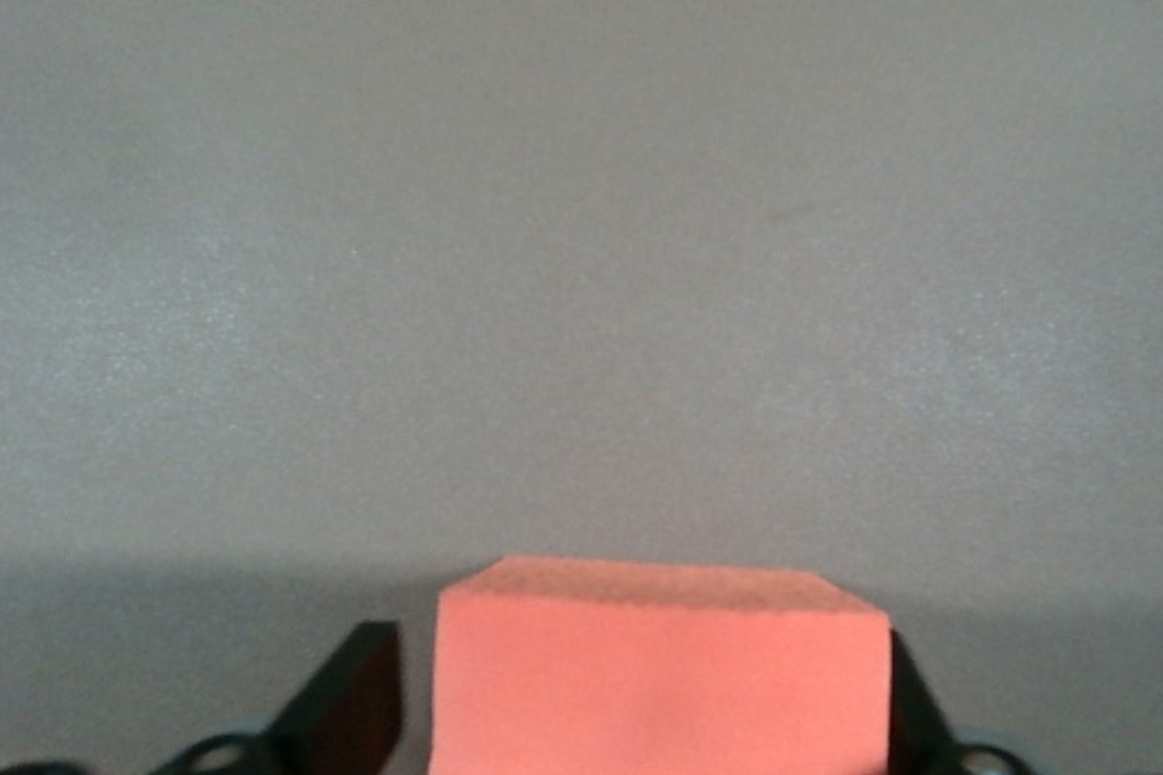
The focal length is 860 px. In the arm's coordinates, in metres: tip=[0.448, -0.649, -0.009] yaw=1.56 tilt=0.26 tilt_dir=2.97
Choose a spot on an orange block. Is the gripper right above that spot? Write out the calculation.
Orange block: pixel (648, 721)
Spot straight below the gripper: (629, 679)
Offset right in the picture ≈ 0.004 m
Offset up in the picture ≈ 0.004 m
Picture right, in the arm's axes = (cos(yaw), sin(yaw)) = (cos(1.56), sin(1.56)) = (0.011, 1.000)
Picture up, in the arm's axes = (-sin(yaw), cos(yaw)) = (-1.000, 0.011)
Move = offset right × picture right + offset up × picture up = 0.004 × (0.011, 1.000) + 0.004 × (-1.000, 0.011) = (-0.004, 0.004) m
Target = tip + move = (0.448, -0.649) + (-0.004, 0.004) = (0.444, -0.645) m
Distance to move = √((-0.004)² + 0.004²) = 0.006 m
Lined up (within 0.02 m)? 0.006 < 0.02, so yes
